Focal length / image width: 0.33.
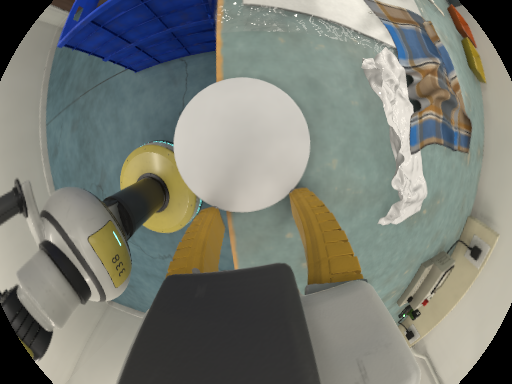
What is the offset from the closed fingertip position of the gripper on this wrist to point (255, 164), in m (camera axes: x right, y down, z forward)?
(0.000, -0.045, -0.016)

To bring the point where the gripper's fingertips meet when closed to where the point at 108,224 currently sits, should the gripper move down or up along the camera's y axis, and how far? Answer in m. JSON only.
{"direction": "down", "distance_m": 0.052}

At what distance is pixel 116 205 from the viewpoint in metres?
0.399

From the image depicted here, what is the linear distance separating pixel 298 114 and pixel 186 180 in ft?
0.406

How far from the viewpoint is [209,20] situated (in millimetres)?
401

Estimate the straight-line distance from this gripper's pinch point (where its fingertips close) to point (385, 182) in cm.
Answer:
16.8

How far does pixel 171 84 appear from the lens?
2.452 ft

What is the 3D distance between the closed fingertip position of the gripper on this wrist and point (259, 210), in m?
0.010

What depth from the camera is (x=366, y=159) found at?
0.526 feet

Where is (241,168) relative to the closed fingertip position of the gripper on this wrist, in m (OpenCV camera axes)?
(-0.013, -0.041, -0.015)

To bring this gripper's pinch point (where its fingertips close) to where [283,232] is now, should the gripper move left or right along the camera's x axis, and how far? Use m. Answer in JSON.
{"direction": "right", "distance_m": 0.032}

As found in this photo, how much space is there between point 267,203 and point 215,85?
0.406ft

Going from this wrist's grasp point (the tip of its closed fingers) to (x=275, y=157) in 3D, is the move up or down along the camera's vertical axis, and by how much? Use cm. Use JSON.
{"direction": "up", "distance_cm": 5.1}

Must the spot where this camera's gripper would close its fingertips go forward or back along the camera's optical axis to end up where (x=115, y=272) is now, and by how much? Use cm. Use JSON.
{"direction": "forward", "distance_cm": 8.0}

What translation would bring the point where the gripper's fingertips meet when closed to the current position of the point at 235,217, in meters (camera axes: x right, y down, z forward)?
(-0.022, 0.008, 0.011)

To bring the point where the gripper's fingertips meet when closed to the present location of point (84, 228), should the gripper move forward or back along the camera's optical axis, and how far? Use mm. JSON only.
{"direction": "forward", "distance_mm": 36}

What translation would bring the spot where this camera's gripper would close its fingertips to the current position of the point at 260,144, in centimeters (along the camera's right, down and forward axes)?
(0.4, -6.2, -2.2)

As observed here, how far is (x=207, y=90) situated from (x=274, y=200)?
0.124 meters

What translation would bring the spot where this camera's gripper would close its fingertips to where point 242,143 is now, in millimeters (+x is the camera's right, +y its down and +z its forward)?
(-12, -63, -23)

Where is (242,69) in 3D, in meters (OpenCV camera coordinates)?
(-0.013, -0.116, 0.129)
